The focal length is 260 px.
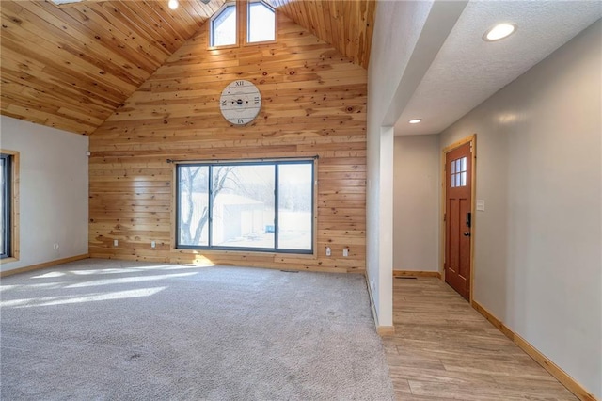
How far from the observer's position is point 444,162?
4.03 m

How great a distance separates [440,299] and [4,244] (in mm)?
6711

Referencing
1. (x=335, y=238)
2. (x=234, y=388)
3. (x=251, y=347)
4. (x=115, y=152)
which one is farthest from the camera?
(x=115, y=152)

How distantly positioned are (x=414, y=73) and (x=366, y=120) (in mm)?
3016

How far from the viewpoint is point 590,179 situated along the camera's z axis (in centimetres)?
168

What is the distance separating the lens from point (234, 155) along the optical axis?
4812mm

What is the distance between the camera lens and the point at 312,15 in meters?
3.99

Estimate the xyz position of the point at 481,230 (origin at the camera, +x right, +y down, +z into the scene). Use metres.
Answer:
(2.04, 0.34, 2.99)

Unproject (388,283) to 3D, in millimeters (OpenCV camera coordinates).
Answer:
(821, 777, 2465)

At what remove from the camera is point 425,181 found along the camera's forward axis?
429 centimetres

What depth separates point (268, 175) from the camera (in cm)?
479

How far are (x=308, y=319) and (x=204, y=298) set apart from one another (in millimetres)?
1383

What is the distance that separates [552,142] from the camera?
198 centimetres

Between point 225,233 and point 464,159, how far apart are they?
4.06 meters

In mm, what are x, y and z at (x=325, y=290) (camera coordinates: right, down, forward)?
(340, 1225, 3600)

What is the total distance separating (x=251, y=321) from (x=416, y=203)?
3123 millimetres

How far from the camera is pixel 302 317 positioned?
2770mm

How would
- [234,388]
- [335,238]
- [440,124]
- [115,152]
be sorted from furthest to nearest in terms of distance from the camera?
[115,152] → [335,238] → [440,124] → [234,388]

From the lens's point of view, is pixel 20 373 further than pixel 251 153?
No

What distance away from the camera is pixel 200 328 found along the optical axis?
8.32 feet

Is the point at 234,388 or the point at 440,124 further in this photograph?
the point at 440,124

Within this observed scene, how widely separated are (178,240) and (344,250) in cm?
319

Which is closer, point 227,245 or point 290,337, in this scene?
point 290,337
